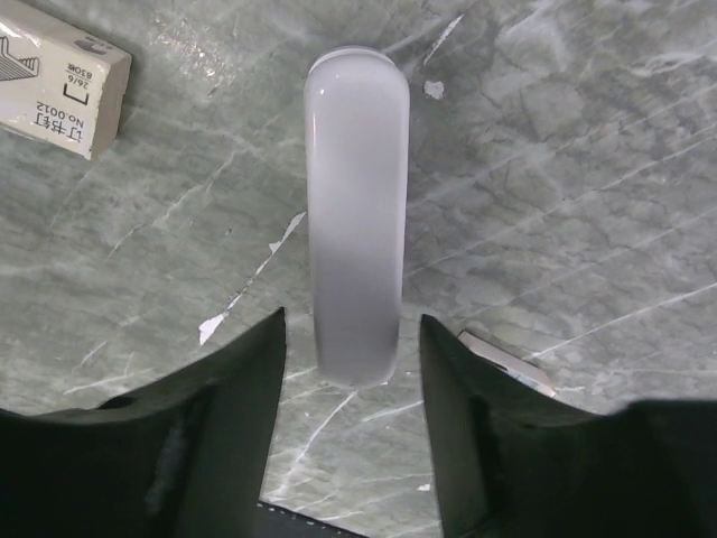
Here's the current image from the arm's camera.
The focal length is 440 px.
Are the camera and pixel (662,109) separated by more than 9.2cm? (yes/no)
Yes.
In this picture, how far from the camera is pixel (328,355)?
Maybe 14.2cm.
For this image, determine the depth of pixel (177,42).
Roughly 13.6cm from the viewpoint.
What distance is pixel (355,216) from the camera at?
It's roughly 12.1cm from the lens.
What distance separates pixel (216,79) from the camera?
I'd estimate 14.2cm.
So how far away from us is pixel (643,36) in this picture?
I'd say 14.0cm.
